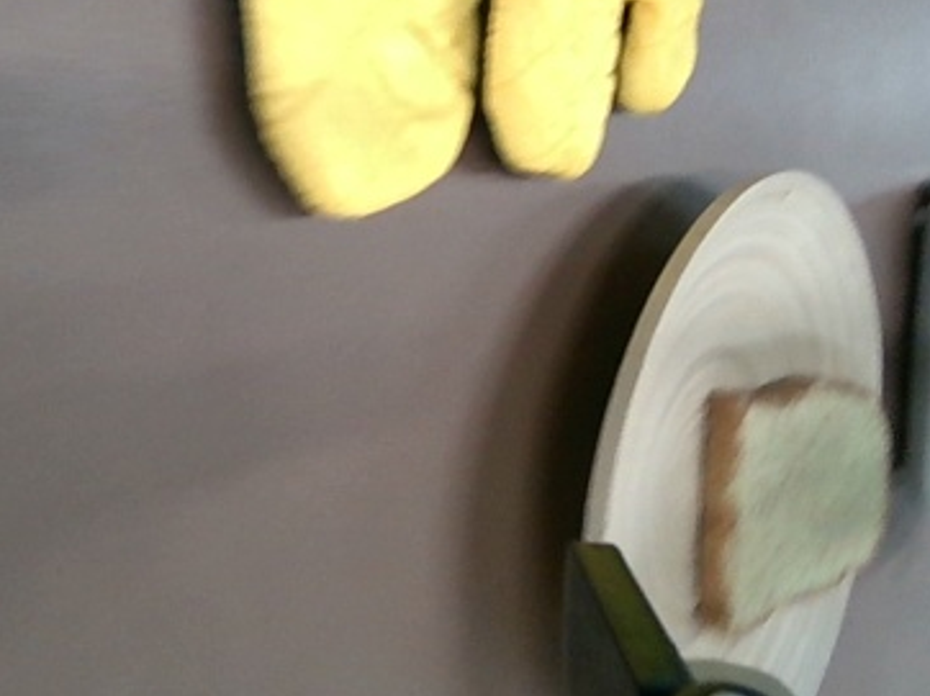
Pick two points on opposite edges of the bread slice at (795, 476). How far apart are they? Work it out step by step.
Real span ≈ 11.0 cm
Opposite edges: (790, 599), (800, 379)
Span in the image = sqrt((800 - 790)^2 + (599 - 379)^2) = 220 px
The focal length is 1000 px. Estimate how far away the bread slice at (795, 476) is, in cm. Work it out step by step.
Distance from the camera = focal length * real span / span in the image = 1000 * 11.0 / 220 = 50.0 cm
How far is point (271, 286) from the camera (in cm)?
28.9
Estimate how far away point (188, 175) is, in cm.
26.6
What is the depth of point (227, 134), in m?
0.274
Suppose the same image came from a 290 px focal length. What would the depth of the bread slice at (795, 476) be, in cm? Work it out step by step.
Distance from the camera = focal length * real span / span in the image = 290 * 11.0 / 220 = 14.5 cm
